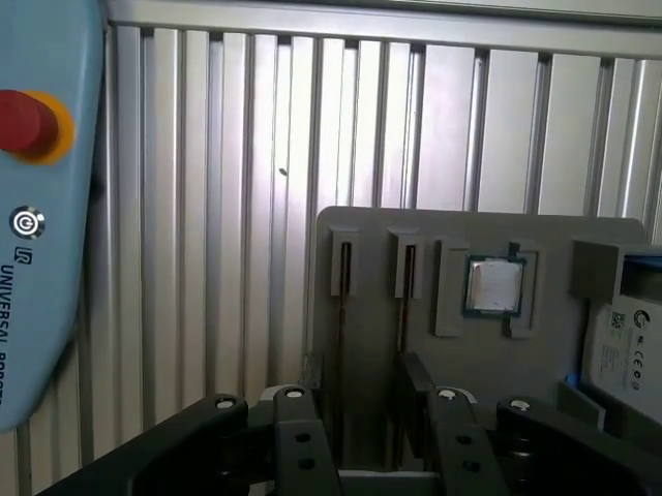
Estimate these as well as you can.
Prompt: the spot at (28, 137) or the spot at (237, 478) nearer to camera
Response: the spot at (237, 478)

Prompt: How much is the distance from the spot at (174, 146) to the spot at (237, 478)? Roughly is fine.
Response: about 20cm

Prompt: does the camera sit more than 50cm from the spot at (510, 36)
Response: no

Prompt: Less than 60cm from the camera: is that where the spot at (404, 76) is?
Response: yes

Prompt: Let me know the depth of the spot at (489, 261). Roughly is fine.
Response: about 24cm

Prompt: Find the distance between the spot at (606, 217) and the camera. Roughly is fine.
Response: about 25cm

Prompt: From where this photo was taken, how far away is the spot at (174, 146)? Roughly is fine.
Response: about 24cm

